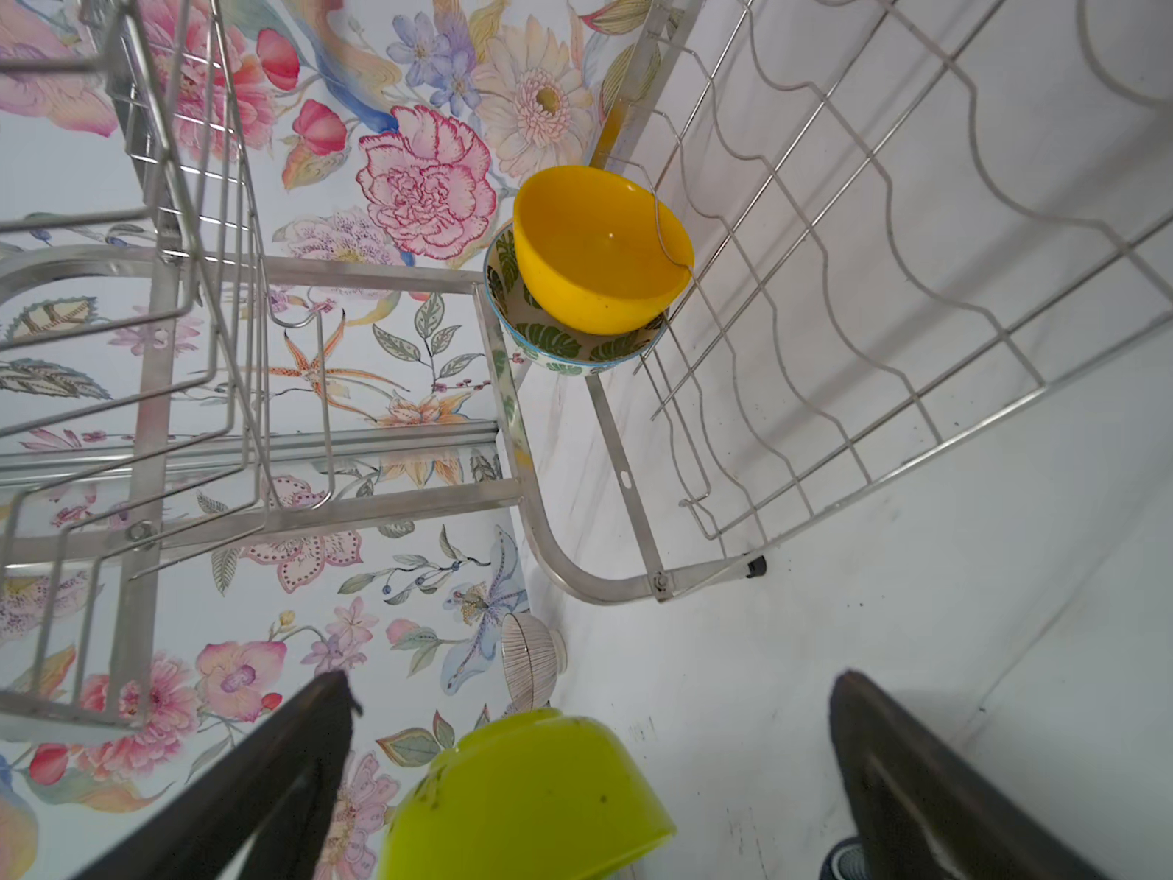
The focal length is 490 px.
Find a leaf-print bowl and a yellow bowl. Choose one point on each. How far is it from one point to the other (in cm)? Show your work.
Leaf-print bowl: at (570, 351), depth ≈ 28.4 cm
Yellow bowl: at (570, 268), depth ≈ 27.4 cm
Difference across the image ≈ 4.2 cm
Depth difference = 28.4 - 27.4 = 1.0 cm
Straight-line distance = sqrt(difference across the image^2 + depth difference^2) = sqrt(4.2^2 + 1.0^2) = 4.3 cm
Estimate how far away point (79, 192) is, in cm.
39.9
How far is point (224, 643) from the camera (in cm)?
63.7
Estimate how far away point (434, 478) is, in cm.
84.6
